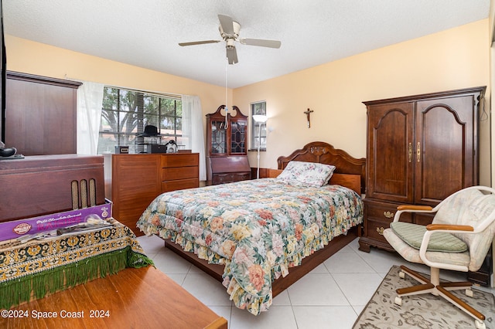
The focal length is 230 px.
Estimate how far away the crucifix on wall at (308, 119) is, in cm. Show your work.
Edges: (311, 109), (307, 127)
Real size ≈ 33.2 cm
Size in pixels = √((311 - 307)² + (127 - 109)²) = 18 px
Distance from the camera = focal length × real size / size in pixels = 230 × 33.2 / 18 = 424.2 cm
